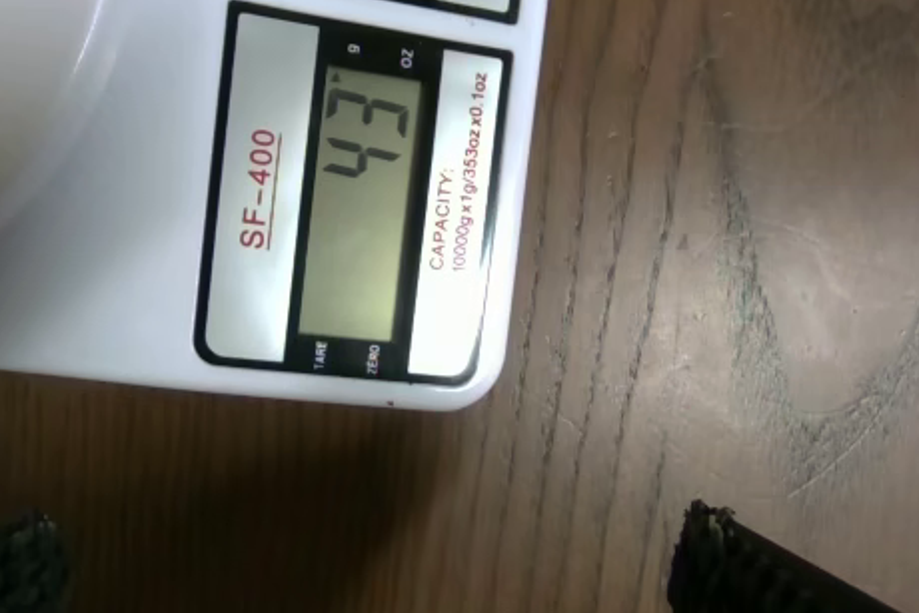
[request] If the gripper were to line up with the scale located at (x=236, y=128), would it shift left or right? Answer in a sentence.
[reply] To grasp the scale located at (x=236, y=128), the jaws have to slide left.
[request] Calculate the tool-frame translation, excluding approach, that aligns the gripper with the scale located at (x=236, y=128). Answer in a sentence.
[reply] The sideways and vertical offset from the gripper's axis to the scale located at (x=236, y=128) is 2.5 cm to the left and 5.1 cm up.
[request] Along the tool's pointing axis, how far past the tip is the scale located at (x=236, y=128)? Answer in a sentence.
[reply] To be level with the scale located at (x=236, y=128), the gripper must still advance 5.5 cm.
